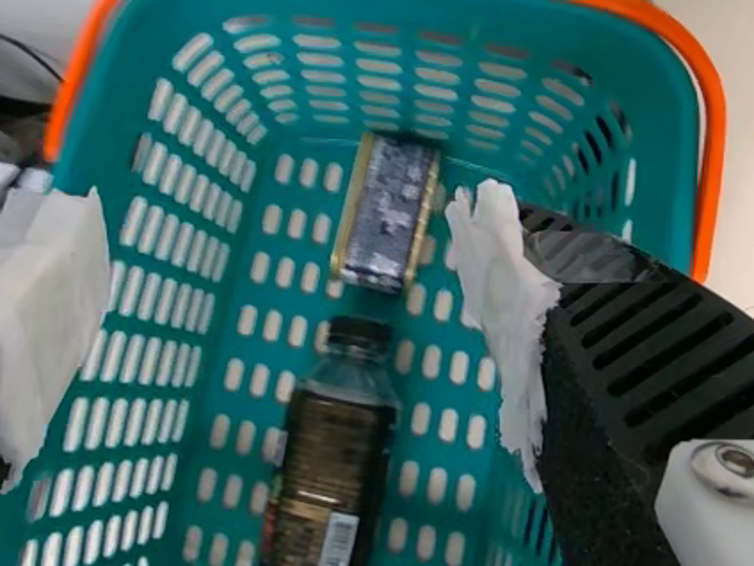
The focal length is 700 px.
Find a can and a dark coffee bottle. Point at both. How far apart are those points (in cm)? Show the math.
Can: at (390, 212), depth: about 42.9 cm
Dark coffee bottle: at (331, 481), depth: about 38.3 cm
Offset in the image plane: about 15.3 cm
Depth offset = 42.9 - 38.3 = 4.6 cm
Total distance = sqrt(offset in the image plane^2 + depth offset^2) = sqrt(15.3^2 + 4.6^2) = 16.0 cm
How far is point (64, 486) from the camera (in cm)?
33.6
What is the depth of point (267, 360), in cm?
47.0
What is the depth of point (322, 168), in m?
0.49
